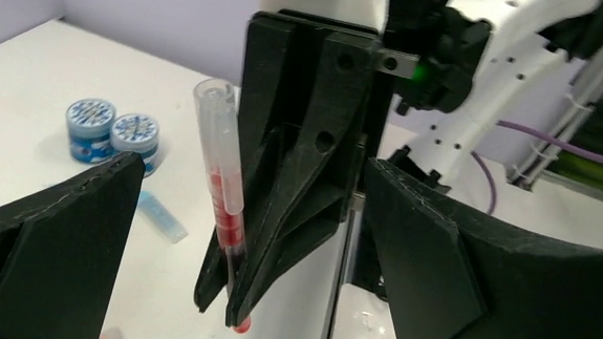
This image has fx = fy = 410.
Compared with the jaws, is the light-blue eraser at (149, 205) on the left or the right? Relative to my fingers, the light-blue eraser at (149, 205) is on my left.
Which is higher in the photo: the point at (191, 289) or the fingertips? The fingertips are higher in the photo.
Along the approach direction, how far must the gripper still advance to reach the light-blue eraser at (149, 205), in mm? Depth-wise, along the approach, the light-blue eraser at (149, 205) lies in front of the fingers by 173 mm.
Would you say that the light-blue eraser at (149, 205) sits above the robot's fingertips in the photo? No.
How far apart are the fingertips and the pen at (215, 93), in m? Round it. The straight-line distance between the gripper tips and the pen at (215, 93) is 0.05 m.
